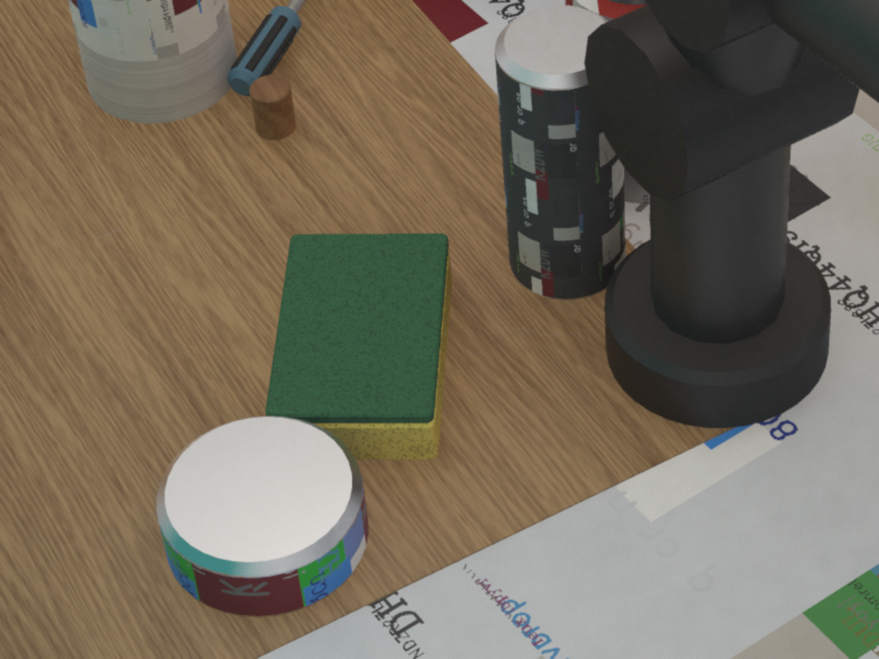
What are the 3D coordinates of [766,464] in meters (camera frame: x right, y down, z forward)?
(0.138, 0.057, 1.078)

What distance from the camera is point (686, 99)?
3.158 ft

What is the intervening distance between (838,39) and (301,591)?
318 mm

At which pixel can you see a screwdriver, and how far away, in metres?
(266, 46), 1.261 metres

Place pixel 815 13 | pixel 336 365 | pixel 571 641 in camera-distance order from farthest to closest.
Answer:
pixel 336 365 → pixel 571 641 → pixel 815 13

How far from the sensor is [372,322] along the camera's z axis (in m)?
1.108

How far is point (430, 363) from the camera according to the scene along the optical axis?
108.9cm

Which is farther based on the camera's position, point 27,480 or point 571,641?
point 27,480

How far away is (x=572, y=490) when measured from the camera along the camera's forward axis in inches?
42.30

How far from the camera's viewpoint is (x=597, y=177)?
3.595ft

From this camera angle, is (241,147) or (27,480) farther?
(241,147)

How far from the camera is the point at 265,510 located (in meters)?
1.033

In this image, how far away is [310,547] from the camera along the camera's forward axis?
40.11 inches

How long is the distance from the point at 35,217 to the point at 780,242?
36.9cm

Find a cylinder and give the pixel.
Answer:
[273,107]

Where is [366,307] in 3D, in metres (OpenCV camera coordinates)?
(-0.032, -0.010, 1.114)

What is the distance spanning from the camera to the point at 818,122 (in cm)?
100.0

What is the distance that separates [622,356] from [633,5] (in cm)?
15.2

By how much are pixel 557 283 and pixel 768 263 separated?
0.387ft
